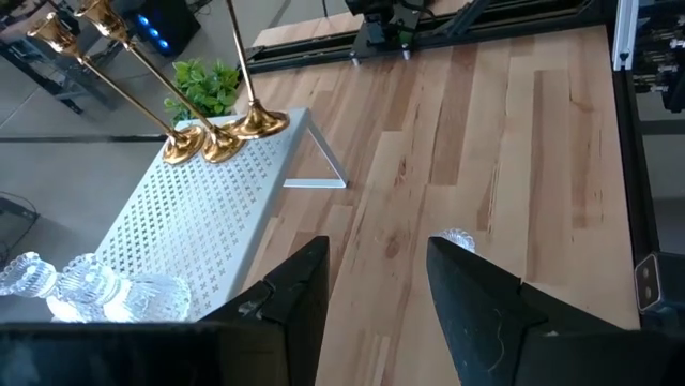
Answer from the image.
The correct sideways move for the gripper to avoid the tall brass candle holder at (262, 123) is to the right.
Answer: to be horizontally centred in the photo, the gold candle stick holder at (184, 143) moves right.
